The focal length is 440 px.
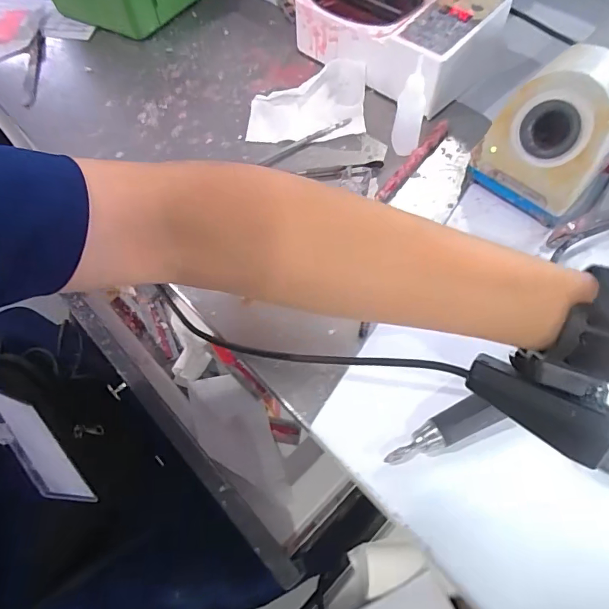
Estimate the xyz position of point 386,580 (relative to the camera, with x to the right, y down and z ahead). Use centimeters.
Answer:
(6.0, 20.3, 32.8)

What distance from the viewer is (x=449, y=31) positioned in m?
0.378

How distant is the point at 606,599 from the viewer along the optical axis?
232 millimetres

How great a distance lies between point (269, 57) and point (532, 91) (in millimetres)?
292

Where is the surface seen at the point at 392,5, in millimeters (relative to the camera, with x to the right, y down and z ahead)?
(90, -304, 437)

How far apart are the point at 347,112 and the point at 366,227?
0.873ft

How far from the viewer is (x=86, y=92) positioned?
0.474 metres

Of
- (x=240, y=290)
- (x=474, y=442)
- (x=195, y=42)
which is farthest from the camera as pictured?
(x=195, y=42)

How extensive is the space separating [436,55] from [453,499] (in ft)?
1.126

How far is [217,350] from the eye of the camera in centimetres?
47.0

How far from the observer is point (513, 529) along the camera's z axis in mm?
250

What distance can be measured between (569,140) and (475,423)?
8.28 inches

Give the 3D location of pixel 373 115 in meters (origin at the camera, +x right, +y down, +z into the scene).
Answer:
(0.070, -0.189, 0.436)

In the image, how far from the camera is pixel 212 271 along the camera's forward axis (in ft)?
0.729

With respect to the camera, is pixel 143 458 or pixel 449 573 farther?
pixel 143 458

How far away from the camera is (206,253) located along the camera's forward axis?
0.217 metres

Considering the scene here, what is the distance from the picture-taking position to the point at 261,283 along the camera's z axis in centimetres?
22.3

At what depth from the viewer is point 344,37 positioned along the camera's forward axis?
427mm

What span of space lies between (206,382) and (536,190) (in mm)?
354

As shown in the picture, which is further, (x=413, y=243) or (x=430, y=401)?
(x=430, y=401)

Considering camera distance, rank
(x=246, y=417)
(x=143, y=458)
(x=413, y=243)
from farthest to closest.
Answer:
(x=143, y=458) > (x=246, y=417) > (x=413, y=243)

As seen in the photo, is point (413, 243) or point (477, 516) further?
point (477, 516)

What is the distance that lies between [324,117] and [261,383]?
0.272m
